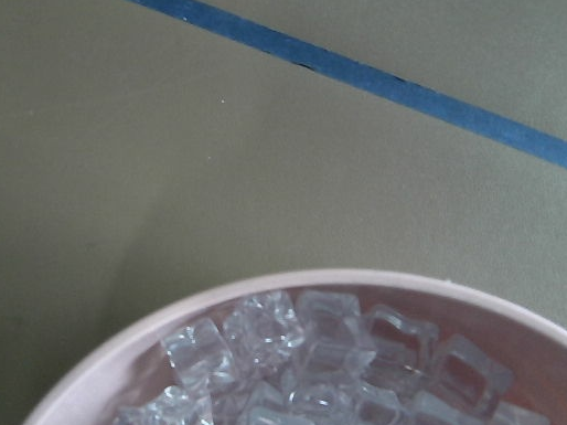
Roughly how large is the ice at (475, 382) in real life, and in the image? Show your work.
Real span ≈ 2.5 cm
Endpoints: (434, 356), (499, 397)
Span in the image = sqrt((499 - 434)^2 + (397 - 356)^2) = 77 px
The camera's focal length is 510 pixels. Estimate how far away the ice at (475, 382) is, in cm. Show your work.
Depth = focal length * real span / span in the image = 510 * 2.5 / 77 = 16.6 cm
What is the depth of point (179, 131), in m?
0.22
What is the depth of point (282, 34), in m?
0.22
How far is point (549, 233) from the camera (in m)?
0.21
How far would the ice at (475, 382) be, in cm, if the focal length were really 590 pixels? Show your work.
Depth = focal length * real span / span in the image = 590 * 2.5 / 77 = 19.2 cm
